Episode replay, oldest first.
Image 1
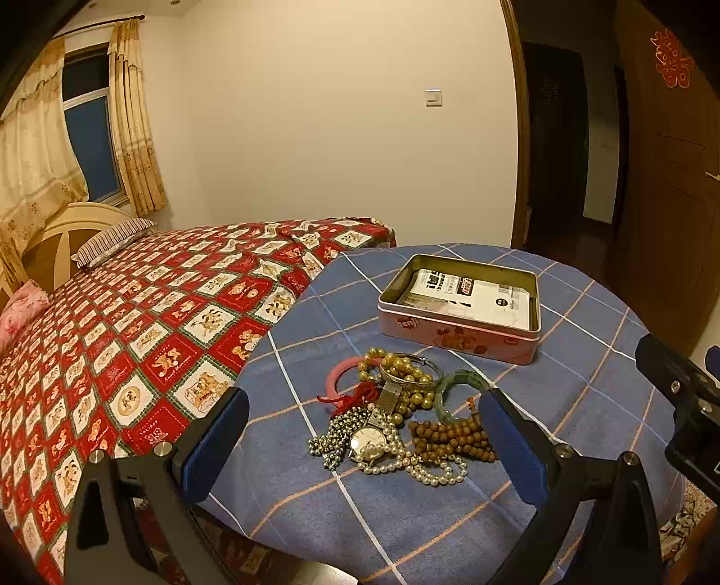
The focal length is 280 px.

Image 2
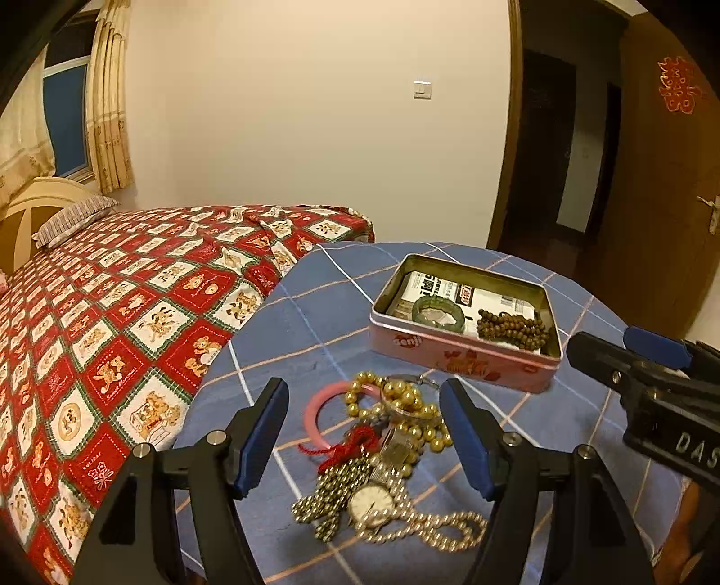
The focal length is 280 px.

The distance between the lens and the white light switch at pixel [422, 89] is 40 inches.
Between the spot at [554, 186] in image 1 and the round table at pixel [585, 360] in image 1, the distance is 116 inches.
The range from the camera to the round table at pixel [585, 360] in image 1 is 10 inches.
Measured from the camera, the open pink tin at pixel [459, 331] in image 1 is 12 inches away.
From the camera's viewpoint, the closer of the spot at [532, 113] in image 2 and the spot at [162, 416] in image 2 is the spot at [162, 416] in image 2.
